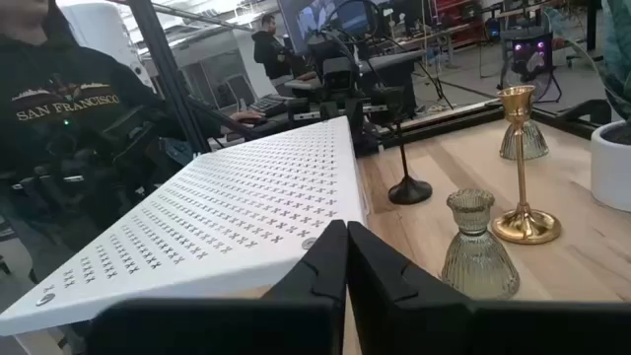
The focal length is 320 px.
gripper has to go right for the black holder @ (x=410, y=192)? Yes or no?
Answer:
Yes.
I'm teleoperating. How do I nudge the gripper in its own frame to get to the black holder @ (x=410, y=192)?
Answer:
Right 13.7 cm, down 14.0 cm, forward 36.7 cm.
